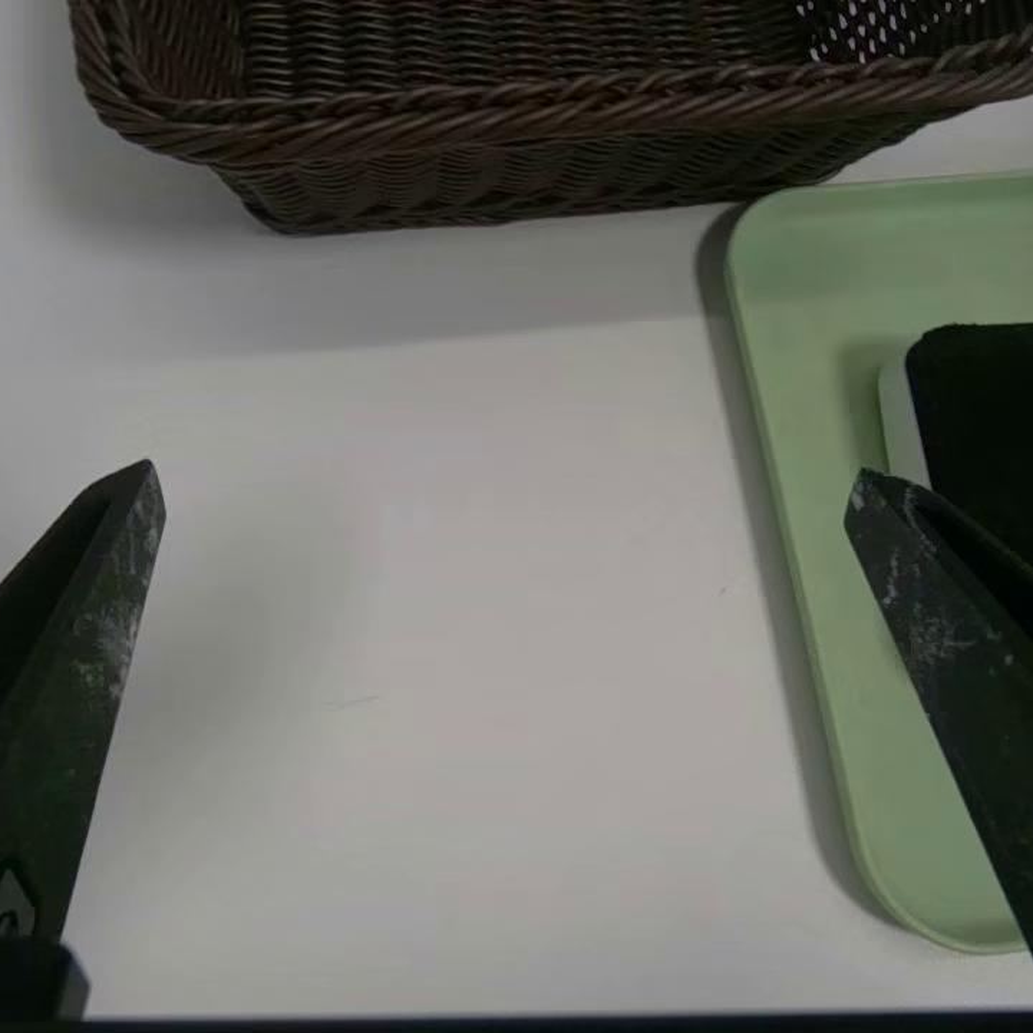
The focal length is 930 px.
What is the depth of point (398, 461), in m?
0.329
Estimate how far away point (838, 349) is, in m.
0.341
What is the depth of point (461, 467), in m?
0.328
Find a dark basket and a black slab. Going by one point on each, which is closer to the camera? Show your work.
Dark basket: at (524, 102), depth ≈ 25.9 cm
Black slab: at (1010, 444), depth ≈ 29.7 cm
Depths: 25.9 < 29.7
Closer to the camera: dark basket
